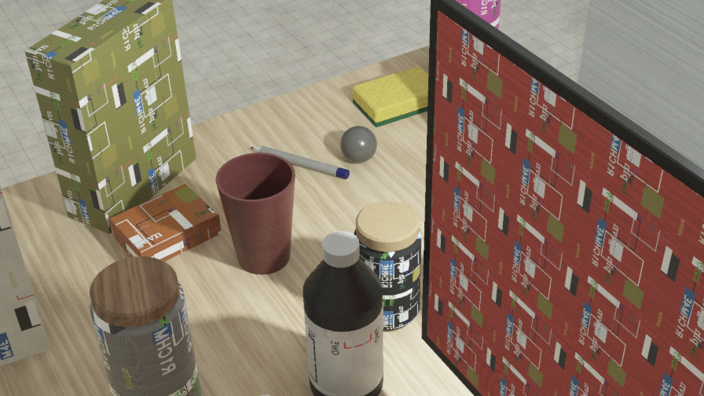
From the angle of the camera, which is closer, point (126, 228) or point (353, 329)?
point (353, 329)

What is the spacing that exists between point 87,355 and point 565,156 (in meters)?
0.553

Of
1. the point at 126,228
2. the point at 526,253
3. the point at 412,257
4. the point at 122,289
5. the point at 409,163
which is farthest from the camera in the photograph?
the point at 409,163

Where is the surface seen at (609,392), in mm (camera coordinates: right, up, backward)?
(162, -122, -644)

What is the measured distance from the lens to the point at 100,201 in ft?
3.516

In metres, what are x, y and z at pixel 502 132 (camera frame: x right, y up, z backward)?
(0.095, 0.041, -0.646)

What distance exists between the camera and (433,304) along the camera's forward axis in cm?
82.3

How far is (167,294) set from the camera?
814 millimetres

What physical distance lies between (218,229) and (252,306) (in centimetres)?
11.7

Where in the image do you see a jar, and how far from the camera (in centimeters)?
(144,329), 80.9 centimeters

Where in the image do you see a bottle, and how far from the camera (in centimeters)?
(343, 321), 83.7 centimeters

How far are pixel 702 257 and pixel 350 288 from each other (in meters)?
0.359

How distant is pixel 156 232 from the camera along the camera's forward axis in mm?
1060

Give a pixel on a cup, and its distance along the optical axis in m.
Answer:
[261,218], 0.986 m

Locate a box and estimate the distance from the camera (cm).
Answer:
[113,106], 103.9 cm

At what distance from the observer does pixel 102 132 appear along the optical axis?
103.7cm

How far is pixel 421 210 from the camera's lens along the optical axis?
1119mm

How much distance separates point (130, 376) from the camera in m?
0.839

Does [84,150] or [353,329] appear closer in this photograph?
[353,329]

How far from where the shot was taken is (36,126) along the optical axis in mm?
2392
